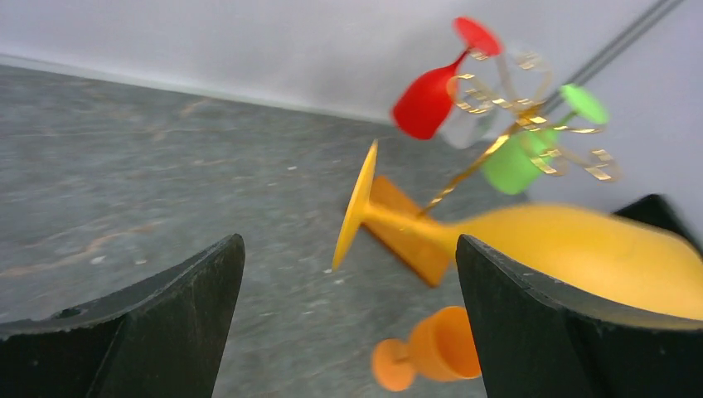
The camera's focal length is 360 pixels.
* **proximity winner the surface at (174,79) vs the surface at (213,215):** The surface at (213,215)
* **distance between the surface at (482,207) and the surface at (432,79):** 0.413 m
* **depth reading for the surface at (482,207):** 0.834 m
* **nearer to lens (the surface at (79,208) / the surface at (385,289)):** The surface at (79,208)
